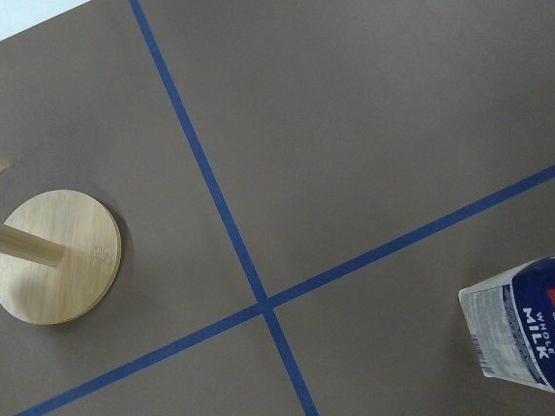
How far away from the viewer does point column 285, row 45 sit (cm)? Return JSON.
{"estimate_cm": 46.7}

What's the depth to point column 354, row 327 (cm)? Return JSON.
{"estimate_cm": 38.6}

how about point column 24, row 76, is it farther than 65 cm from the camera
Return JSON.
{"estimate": false}

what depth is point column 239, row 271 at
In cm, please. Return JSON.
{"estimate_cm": 40.7}

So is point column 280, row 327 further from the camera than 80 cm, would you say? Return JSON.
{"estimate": false}

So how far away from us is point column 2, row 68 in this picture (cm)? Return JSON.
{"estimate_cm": 48.9}

